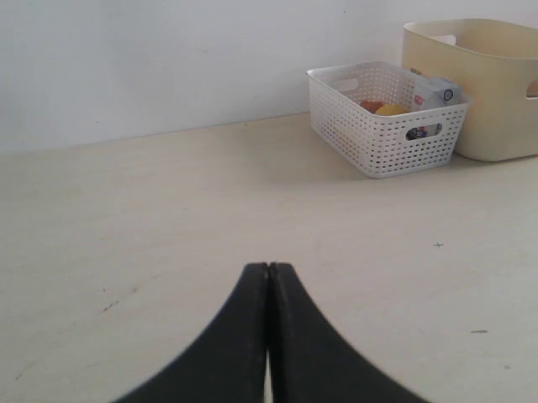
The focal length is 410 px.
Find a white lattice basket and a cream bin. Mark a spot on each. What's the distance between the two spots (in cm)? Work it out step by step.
White lattice basket: pixel (386, 118), depth ≈ 48.7 cm
Cream bin: pixel (482, 83), depth ≈ 52.1 cm
Offset across the image ≈ 13.8 cm
Depth offset = 52.1 - 48.7 = 3.4 cm
Total distance = √(offset across the image² + depth offset²) = √(13.8² + 3.4²) = 14.2 cm
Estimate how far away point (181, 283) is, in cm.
38.8
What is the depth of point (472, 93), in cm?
54.1
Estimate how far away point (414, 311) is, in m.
0.354
